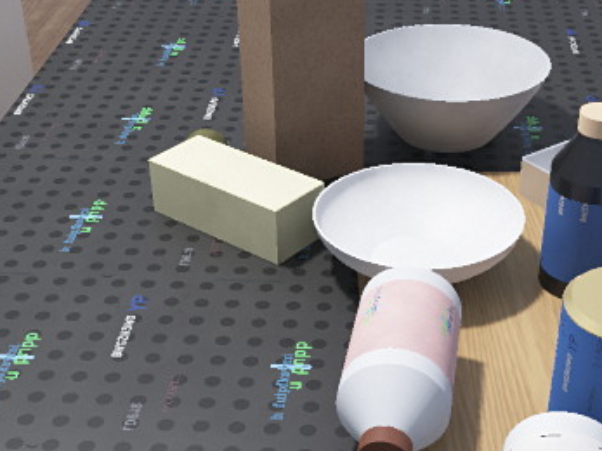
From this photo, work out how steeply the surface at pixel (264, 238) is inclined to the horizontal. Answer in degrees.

Approx. 90 degrees.

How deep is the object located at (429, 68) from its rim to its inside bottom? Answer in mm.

Approx. 62 millimetres.

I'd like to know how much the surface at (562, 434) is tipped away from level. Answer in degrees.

Approx. 5 degrees.

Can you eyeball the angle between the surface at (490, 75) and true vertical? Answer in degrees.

Approx. 35 degrees.

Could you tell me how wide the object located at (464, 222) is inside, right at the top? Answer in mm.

Approx. 151 millimetres.

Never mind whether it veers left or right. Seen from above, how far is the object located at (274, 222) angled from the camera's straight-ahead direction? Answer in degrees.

Approx. 49 degrees.

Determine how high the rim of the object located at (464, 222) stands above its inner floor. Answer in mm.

Approx. 41 millimetres.

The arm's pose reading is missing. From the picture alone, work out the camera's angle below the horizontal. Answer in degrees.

Approx. 31 degrees.

